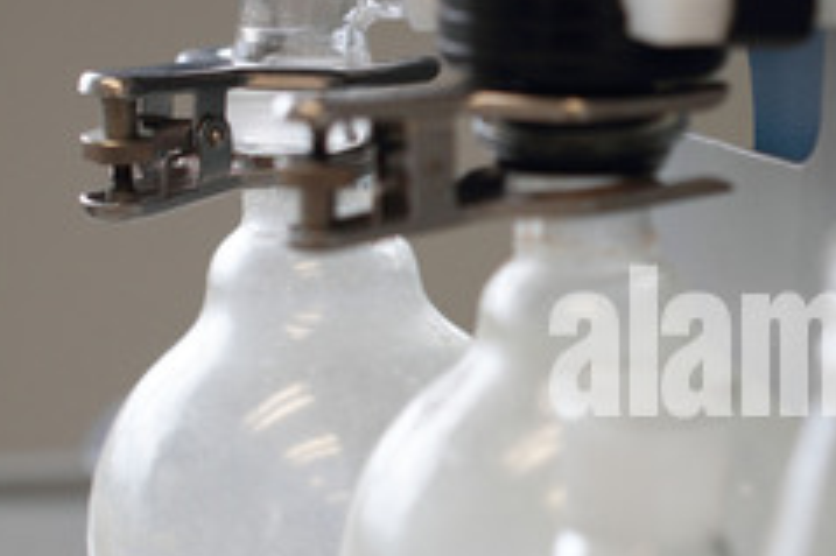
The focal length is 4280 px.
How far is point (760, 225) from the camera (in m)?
1.22
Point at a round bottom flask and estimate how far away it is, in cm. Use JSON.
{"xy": [264, 494], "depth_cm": 116.3}
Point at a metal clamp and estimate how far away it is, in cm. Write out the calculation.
Pixel: (477, 190)
Edge pixels: (281, 176), (725, 92)
Apparent span = √((725 − 281)² + (176 − 92)²) = 452 px
True span ≈ 11.0 cm
Depth = focal length × true span ÷ apparent span = 4280 × 11.0 ÷ 452 = 104.2 cm
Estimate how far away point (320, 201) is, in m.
1.05
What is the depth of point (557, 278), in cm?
104.0
